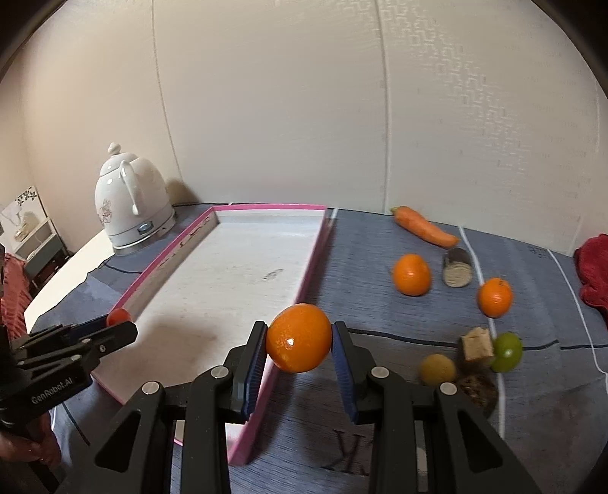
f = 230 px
Between the point at column 467, row 222 and the point at column 340, row 72, the one more in the foreground is the point at column 340, row 72.
From where the picture was taken, the point at column 192, row 297 is about 23.8cm away.
Taking depth into account, the point at column 339, row 78 and the point at column 340, row 72 are 1.0cm apart.
The camera sees the point at column 318, row 404 at a depth of 14.2cm.
The depth of the point at column 339, row 78 is 22.9cm.
In camera coordinates, the point at column 145, row 118 has a depth of 34.6cm.
Looking through the camera, the point at column 343, row 286 is about 22.9cm away.
